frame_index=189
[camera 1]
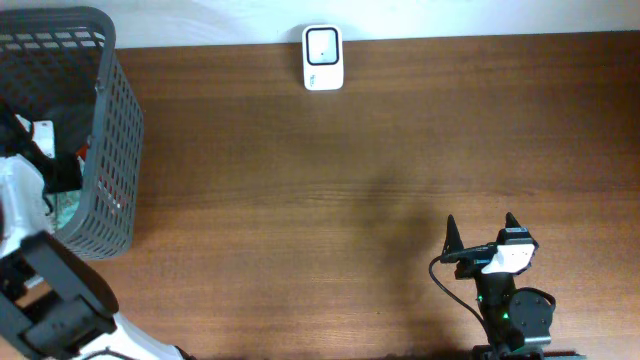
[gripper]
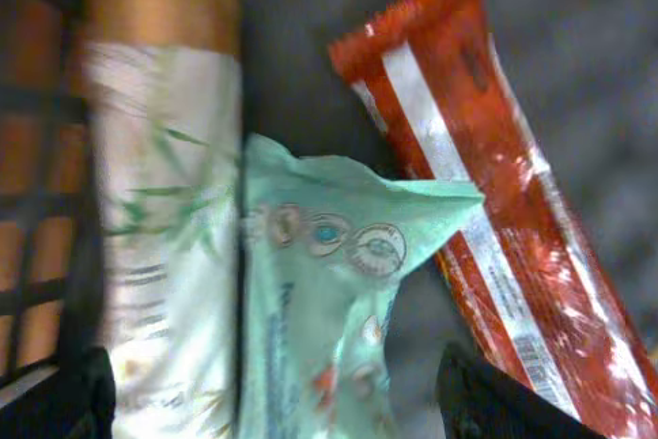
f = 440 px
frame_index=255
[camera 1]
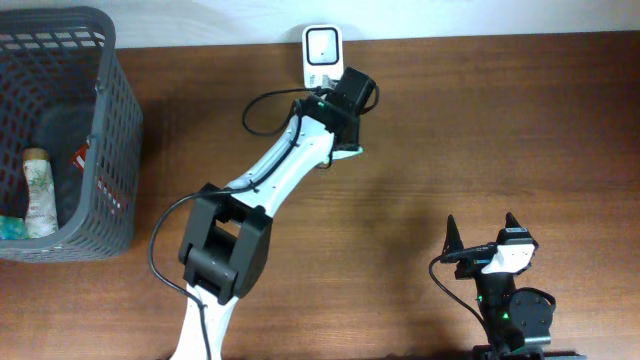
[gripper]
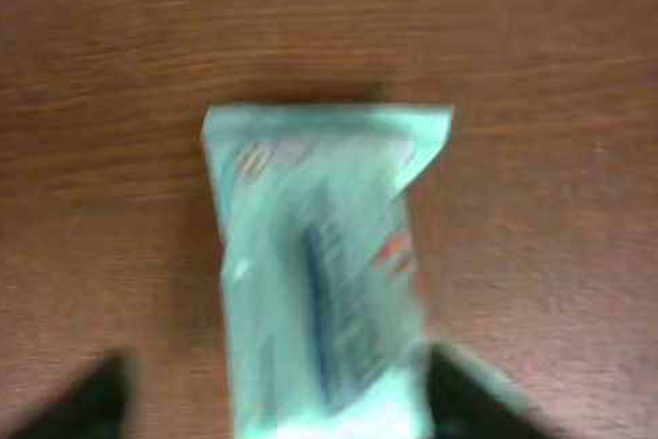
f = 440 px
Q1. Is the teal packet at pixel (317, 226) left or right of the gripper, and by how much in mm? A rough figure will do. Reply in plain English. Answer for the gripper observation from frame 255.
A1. About 11 millimetres to the right, I think.

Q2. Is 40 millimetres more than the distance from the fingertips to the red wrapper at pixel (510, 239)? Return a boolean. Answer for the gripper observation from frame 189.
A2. false

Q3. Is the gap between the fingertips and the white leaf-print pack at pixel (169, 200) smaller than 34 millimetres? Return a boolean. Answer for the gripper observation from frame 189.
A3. false

